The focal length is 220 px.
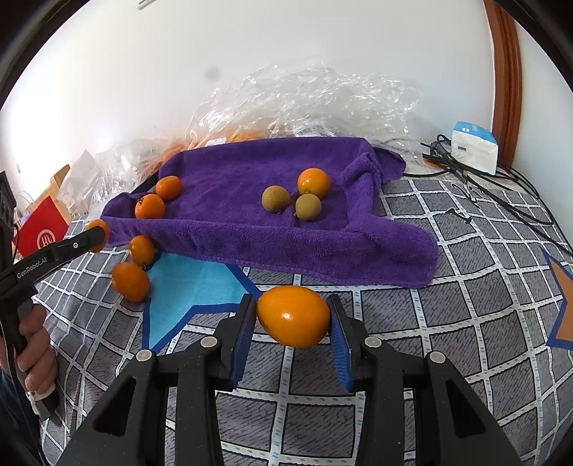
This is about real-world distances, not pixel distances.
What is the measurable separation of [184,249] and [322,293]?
130 mm

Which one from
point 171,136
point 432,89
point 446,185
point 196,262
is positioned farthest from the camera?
point 171,136

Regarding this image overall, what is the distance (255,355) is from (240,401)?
0.031 metres

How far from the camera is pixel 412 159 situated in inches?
10.94

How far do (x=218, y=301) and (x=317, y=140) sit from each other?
247 millimetres

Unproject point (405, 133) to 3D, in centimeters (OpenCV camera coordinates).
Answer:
(19.8, -19.2, 31.2)

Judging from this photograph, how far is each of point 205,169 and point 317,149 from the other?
0.189 m

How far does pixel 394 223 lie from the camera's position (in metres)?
0.136

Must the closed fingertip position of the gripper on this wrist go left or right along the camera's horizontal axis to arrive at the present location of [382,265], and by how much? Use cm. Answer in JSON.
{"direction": "right", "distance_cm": 6.1}

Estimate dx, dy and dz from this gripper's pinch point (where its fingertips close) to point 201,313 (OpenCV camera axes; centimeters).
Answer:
(-6.8, 1.5, 2.1)

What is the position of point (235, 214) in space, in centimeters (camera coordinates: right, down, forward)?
(-5.8, -3.1, 22.6)

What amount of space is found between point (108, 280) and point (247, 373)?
0.201 meters

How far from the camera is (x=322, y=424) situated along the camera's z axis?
0.086 metres

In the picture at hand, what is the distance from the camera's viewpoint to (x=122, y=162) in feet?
1.134

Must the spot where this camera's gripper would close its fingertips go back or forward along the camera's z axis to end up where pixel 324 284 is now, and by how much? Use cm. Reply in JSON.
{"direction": "forward", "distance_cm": 2.6}

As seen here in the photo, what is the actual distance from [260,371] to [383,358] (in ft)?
0.255

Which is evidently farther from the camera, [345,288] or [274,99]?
[274,99]

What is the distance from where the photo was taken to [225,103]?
14.02 inches

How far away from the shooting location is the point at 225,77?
1.187 ft

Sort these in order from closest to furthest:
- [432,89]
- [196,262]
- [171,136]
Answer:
[196,262] < [432,89] < [171,136]

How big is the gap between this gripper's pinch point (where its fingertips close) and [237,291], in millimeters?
53

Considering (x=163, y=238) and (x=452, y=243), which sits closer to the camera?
(x=452, y=243)

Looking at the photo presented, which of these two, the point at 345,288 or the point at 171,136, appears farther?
the point at 171,136

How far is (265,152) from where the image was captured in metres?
0.312

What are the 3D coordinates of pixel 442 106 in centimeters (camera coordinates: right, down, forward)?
(32.4, -29.5, 32.1)

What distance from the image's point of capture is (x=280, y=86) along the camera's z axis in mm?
346

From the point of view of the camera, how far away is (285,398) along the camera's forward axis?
100 mm
